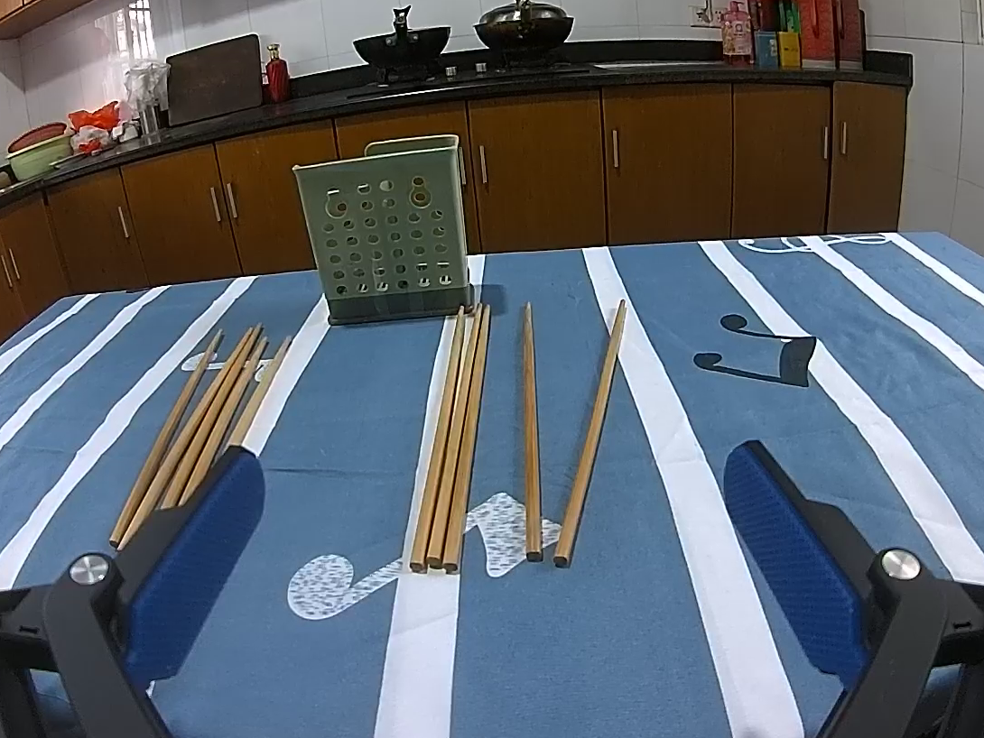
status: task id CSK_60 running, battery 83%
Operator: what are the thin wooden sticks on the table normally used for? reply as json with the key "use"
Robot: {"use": "picking up and eating food"}
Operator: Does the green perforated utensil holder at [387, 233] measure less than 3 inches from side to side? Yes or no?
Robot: no
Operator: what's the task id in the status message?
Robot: CSK_60
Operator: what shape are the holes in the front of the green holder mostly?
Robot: mostly round
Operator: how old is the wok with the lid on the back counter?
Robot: i can't tell how old the wok is from a photo.
